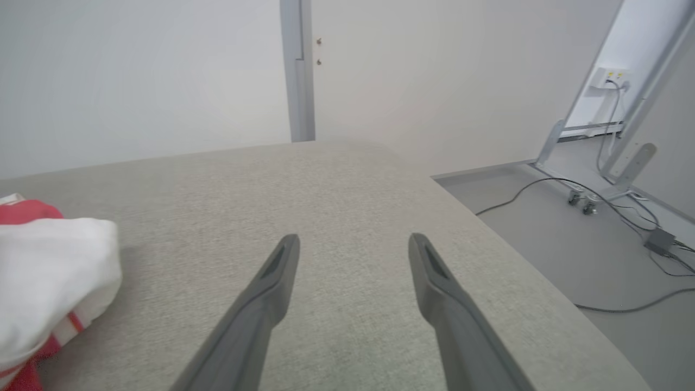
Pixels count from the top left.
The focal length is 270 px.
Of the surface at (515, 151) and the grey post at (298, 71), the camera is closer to the grey post at (298, 71).
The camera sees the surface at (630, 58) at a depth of 114 centimetres.
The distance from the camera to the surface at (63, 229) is 14 centimetres.
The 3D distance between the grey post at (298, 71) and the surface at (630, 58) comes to 158 centimetres.
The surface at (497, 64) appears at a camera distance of 68 centimetres.
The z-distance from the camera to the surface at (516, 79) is 73 centimetres.
